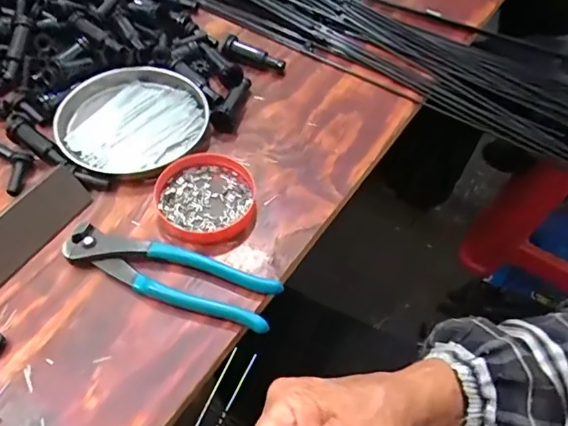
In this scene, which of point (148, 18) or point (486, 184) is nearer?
point (148, 18)

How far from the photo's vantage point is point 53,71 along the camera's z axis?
45.9 centimetres

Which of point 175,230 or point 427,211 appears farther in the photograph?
point 427,211

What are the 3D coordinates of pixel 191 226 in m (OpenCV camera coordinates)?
(-0.074, 0.011, 0.401)

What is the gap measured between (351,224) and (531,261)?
0.415 metres

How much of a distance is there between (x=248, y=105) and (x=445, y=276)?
3.130 ft

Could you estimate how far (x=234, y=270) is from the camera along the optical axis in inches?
14.60

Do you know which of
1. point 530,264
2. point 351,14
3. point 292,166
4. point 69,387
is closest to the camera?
point 69,387

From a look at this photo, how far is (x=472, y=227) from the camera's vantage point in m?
1.345

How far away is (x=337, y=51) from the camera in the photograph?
1.800ft

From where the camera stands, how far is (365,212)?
4.338 ft

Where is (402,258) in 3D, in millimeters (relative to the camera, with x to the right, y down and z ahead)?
(306, 119, 1311)

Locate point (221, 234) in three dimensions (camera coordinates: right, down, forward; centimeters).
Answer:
(-4.9, 1.7, 39.5)

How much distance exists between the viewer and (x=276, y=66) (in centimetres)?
52.8

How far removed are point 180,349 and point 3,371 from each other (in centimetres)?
11.9

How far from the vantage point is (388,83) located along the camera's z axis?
0.521m

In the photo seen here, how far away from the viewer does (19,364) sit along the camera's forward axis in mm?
333

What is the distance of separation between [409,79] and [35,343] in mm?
417

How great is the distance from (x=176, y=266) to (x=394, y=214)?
1026 millimetres

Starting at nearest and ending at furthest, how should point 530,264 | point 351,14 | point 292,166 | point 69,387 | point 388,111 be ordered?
point 69,387, point 292,166, point 388,111, point 351,14, point 530,264

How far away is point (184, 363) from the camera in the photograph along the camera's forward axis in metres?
0.335

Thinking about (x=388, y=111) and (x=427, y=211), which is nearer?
(x=388, y=111)

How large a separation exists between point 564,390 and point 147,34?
0.486 metres
